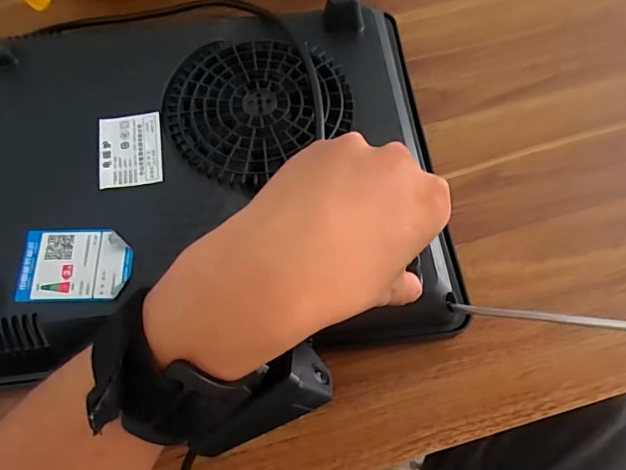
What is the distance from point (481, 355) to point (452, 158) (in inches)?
5.96

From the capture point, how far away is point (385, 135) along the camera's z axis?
333mm

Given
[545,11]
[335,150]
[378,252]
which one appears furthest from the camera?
[545,11]

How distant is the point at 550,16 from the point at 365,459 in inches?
15.59

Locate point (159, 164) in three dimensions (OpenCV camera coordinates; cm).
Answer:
(-10.0, -4.5, 31.2)

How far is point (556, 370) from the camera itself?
304 millimetres

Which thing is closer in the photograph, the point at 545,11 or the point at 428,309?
the point at 428,309

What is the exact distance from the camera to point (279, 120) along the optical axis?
32.6cm

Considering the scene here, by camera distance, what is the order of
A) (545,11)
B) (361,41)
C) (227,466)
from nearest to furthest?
(227,466) < (361,41) < (545,11)

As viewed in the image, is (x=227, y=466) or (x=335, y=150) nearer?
(x=335, y=150)

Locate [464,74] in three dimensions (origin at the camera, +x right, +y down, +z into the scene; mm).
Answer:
(124, -132, 416)

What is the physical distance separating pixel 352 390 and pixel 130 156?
20.7 centimetres

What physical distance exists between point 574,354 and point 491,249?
0.275 feet

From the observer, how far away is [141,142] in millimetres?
319

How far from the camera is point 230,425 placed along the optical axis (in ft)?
0.677

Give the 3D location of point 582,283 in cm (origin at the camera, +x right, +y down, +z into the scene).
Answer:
(17.9, 3.3, 33.0)

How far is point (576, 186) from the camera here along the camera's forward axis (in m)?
0.369

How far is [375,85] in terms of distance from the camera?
355 mm

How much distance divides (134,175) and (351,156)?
0.164m

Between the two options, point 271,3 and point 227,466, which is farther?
point 271,3

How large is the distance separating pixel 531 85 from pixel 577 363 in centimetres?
22.8

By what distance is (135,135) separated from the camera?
321 millimetres

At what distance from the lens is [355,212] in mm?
189
